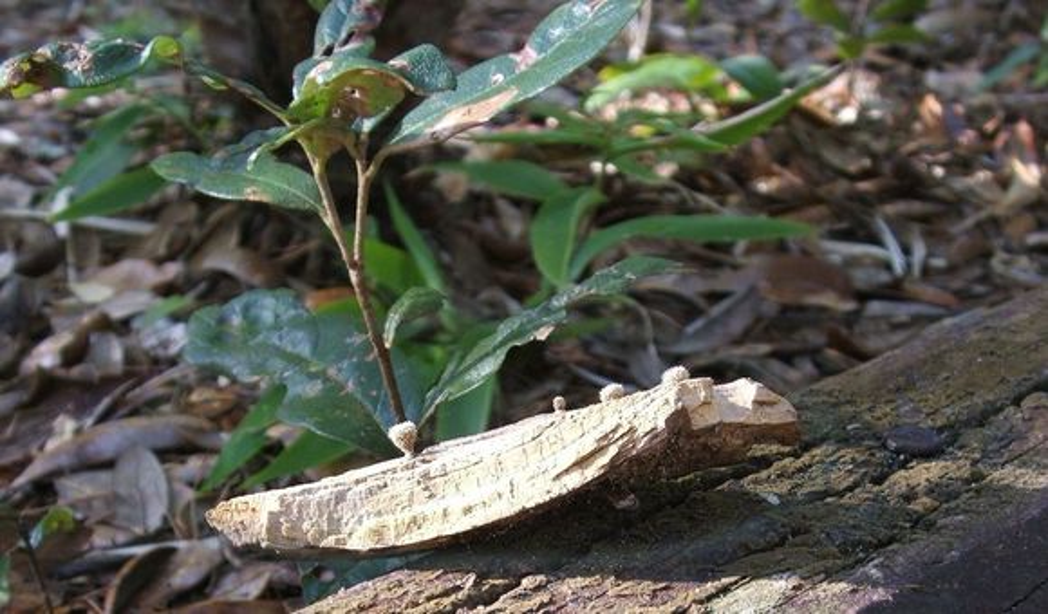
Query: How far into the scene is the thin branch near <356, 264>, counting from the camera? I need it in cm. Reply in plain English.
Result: Along the camera's viewing axis, the thin branch near <356, 264> is 40.6 cm out.
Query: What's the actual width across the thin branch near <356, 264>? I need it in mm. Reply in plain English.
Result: The estimated width of the thin branch near <356, 264> is 3 mm.
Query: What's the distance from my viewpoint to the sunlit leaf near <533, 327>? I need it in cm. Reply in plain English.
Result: From where the picture was taken, the sunlit leaf near <533, 327> is about 41.1 cm away.
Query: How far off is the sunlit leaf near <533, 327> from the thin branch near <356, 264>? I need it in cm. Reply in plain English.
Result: The segment joining the thin branch near <356, 264> and the sunlit leaf near <533, 327> has a length of 3.8 cm.
